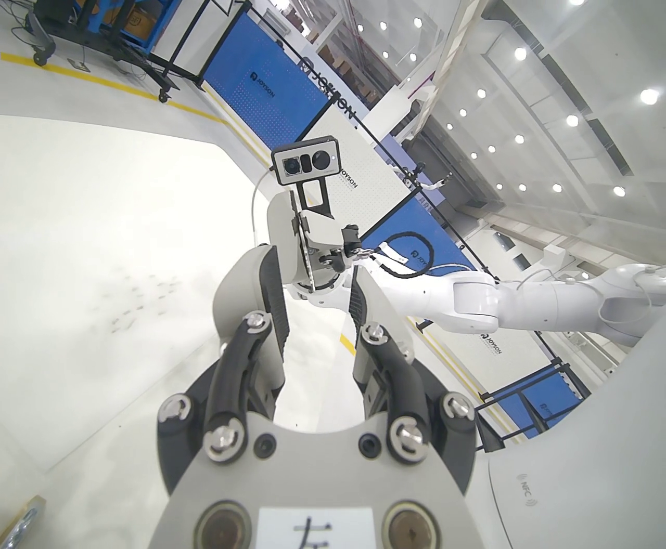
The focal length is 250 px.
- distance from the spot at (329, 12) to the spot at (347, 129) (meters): 3.80
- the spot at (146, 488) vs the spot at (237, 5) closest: spot at (146, 488)
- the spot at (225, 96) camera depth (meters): 3.08
